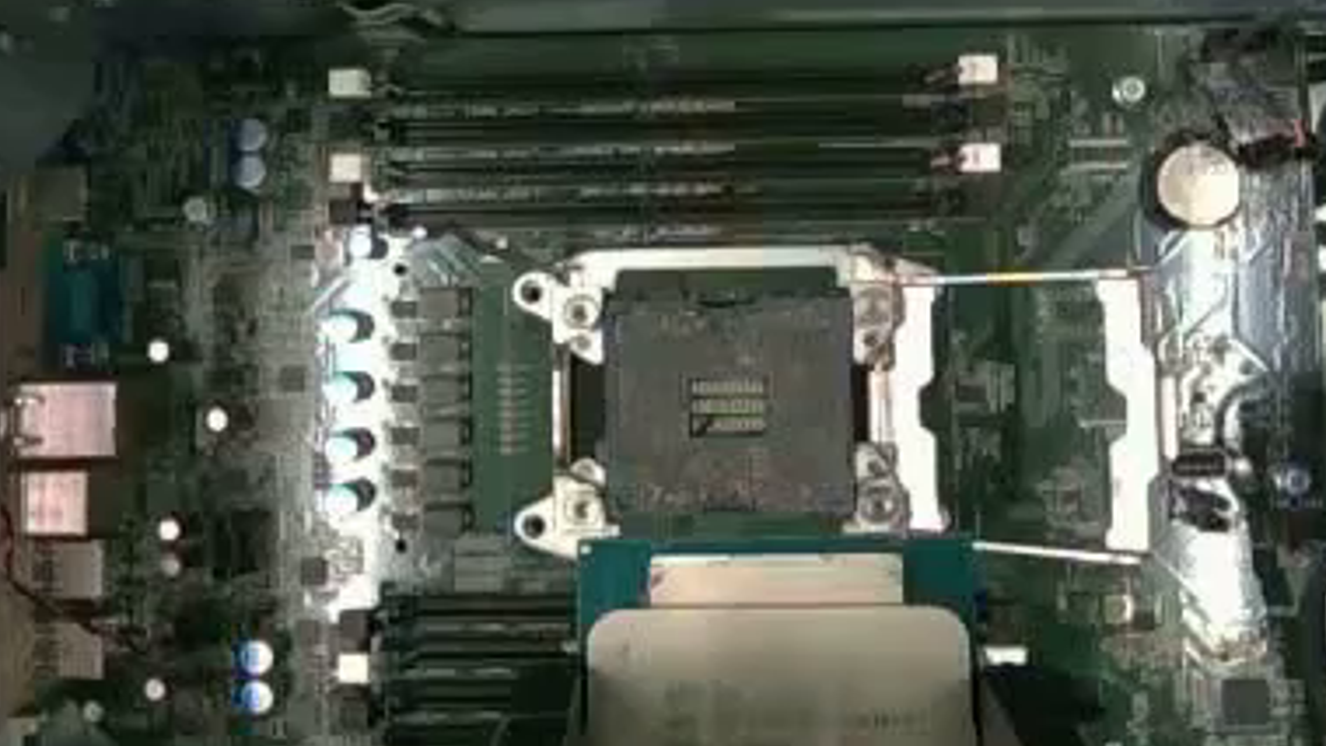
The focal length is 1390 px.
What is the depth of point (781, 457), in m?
0.328
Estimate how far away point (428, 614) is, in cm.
33.0
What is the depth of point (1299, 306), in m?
0.334
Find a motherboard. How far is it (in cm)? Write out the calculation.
Position in the image: (400, 316)
Edge pixels: (10, 455), (1314, 427)
Size in the image = √((1314 - 10)² + (455 - 427)²) = 1304 px
True size ≈ 30.2 cm
Distance = focal length × true size / size in the image = 1390 × 30.2 / 1304 = 32.2 cm
